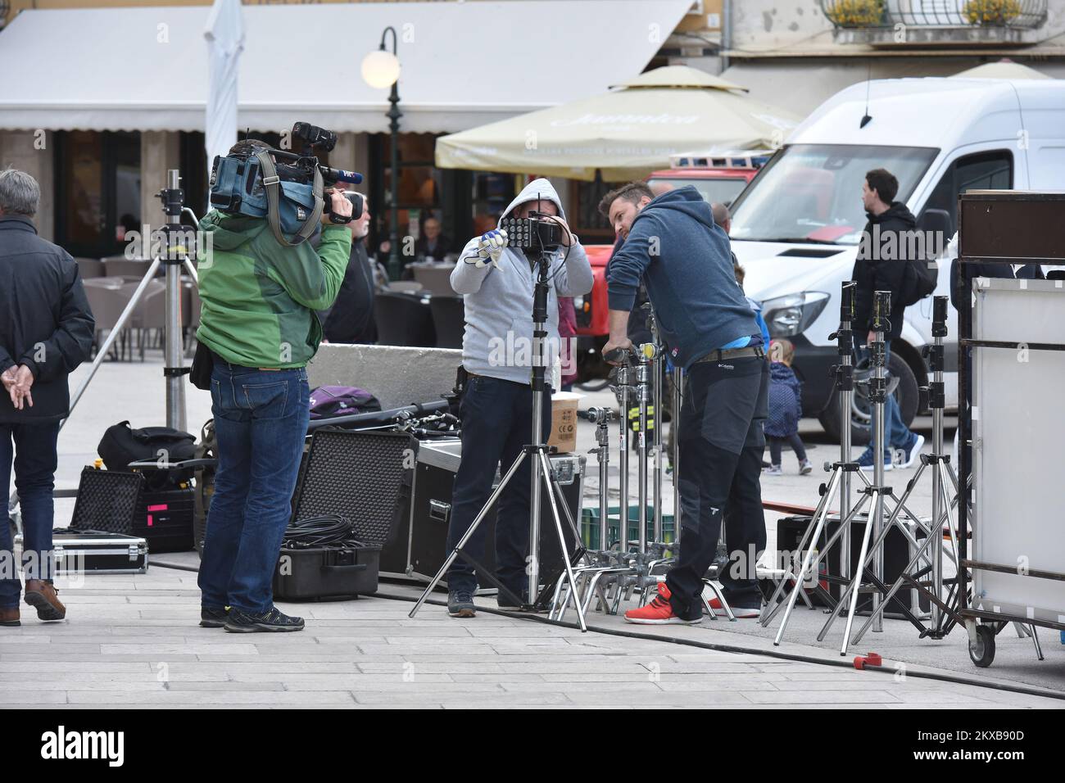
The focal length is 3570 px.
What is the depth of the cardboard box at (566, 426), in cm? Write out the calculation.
Endpoints: (567, 391), (560, 452)
Physical span ≈ 29.2 cm
Span in pixels = √((567 − 560)² + (452 − 391)²) = 61 px
Distance = focal length × physical span / span in pixels = 3570 × 29.2 / 61 = 1708.9 cm
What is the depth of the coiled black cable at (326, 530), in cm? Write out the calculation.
Endpoints: (283, 538), (356, 535)
Physical span ≈ 32.4 cm
Span in pixels = √((356 − 283)² + (538 − 535)²) = 73 px
Distance = focal length × physical span / span in pixels = 3570 × 32.4 / 73 = 1584.5 cm
